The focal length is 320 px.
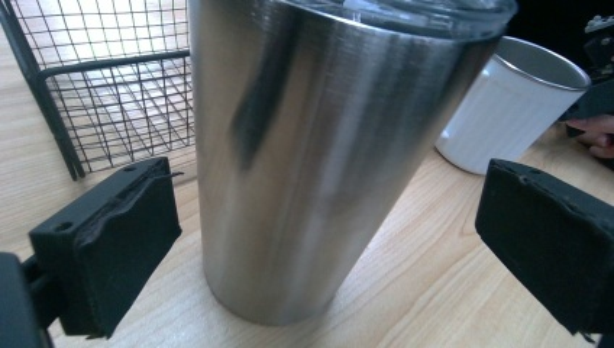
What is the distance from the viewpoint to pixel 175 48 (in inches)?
13.64

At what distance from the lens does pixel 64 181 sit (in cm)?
20.6

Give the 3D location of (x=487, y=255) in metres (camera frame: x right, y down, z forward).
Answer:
(0.136, 0.062, 0.235)

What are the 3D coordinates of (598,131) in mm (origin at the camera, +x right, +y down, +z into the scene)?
(320, -47, 342)

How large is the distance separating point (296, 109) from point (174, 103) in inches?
9.35

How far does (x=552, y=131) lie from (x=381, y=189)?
41.3 centimetres

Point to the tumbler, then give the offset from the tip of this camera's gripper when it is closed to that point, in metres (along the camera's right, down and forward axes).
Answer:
(319, 158), offset (-0.007, -0.006, -0.026)

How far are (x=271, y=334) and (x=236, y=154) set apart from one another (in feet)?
0.39

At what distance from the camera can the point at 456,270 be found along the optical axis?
22.1 centimetres

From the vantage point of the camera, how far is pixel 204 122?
98 mm

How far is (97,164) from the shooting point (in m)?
0.22

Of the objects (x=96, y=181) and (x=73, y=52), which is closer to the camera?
(x=96, y=181)

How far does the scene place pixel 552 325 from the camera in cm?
20.6

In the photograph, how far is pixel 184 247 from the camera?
7.57 inches

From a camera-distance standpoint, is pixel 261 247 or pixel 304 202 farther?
pixel 261 247

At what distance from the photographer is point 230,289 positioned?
6.08 inches

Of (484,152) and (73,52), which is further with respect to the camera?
(73,52)
